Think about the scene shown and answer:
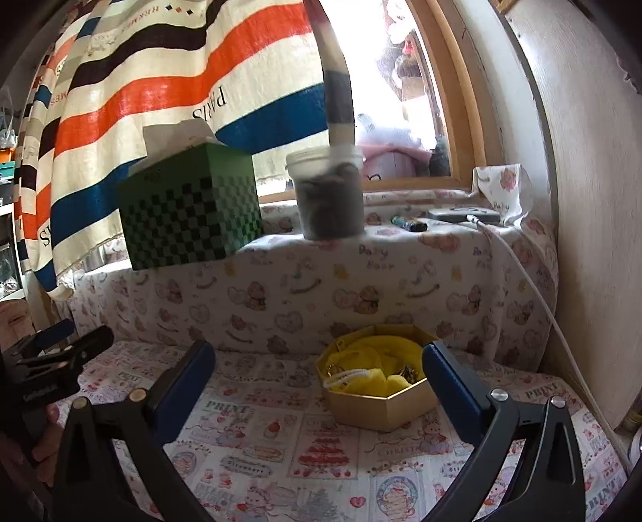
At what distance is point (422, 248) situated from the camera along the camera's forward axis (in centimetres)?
24.0

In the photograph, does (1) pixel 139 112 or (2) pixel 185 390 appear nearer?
(2) pixel 185 390

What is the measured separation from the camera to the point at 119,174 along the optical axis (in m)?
0.26

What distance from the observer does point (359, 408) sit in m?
0.17

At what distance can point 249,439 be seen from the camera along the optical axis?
17.5 cm

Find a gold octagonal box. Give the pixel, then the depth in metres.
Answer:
[377,408], 0.163 metres

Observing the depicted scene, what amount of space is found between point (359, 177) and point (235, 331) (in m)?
0.25

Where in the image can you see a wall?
(594, 201)

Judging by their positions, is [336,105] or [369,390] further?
[336,105]

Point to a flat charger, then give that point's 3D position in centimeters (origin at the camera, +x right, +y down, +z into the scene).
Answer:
[462, 213], at (17.6, -7.1, 26.3)

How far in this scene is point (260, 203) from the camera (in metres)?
0.40

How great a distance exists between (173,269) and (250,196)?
0.15 meters

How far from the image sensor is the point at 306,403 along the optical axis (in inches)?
8.70

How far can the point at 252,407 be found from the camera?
21.7cm

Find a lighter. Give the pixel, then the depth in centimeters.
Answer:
(407, 223), 27.0 centimeters

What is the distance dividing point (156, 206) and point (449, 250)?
0.34 meters

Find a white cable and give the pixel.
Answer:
(543, 303)

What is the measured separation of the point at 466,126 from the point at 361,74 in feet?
0.75

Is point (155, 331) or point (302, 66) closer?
point (302, 66)

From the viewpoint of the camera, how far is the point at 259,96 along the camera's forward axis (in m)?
0.26

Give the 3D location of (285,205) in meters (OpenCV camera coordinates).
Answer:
(-0.052, -0.099, 0.363)

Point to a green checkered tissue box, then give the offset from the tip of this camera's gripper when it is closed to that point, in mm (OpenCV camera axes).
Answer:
(189, 217), offset (-148, -97, 116)

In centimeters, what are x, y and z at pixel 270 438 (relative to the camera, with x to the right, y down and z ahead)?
(-4.3, 14.7, 17.7)
